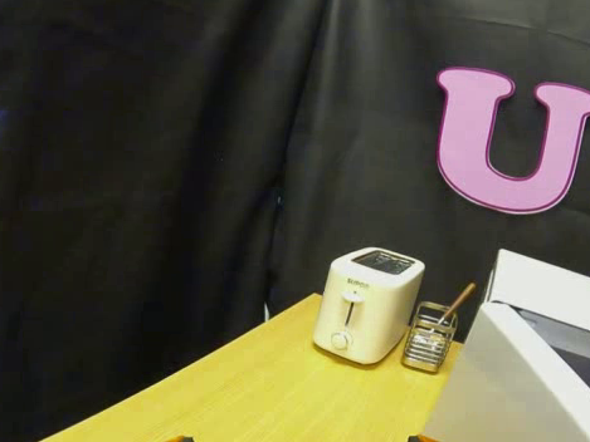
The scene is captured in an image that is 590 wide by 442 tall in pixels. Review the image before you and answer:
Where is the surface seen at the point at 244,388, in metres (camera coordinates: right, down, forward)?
(-0.068, 0.247, 0.480)

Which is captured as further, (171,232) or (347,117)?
(347,117)

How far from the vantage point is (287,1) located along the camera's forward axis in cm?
77.1

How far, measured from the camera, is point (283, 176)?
910 millimetres

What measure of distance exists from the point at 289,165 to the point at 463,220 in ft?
1.31

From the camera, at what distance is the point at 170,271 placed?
0.73m

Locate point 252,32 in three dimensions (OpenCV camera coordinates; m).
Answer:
(-0.087, -0.438, 0.729)

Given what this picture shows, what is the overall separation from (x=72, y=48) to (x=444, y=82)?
676 mm

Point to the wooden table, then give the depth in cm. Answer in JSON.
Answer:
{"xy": [279, 437], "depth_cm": 39.4}

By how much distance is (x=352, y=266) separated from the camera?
596 millimetres

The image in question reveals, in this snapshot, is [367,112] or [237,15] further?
[367,112]

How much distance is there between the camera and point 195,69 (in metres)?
0.63

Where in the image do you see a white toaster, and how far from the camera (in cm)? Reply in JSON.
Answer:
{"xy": [365, 304], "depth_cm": 57.5}

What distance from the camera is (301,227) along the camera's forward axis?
2.941ft

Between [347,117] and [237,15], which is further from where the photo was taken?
[347,117]

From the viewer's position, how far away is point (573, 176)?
1.973 feet

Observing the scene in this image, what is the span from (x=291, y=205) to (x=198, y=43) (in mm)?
448

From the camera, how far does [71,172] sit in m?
0.51

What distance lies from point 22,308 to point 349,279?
49.0cm
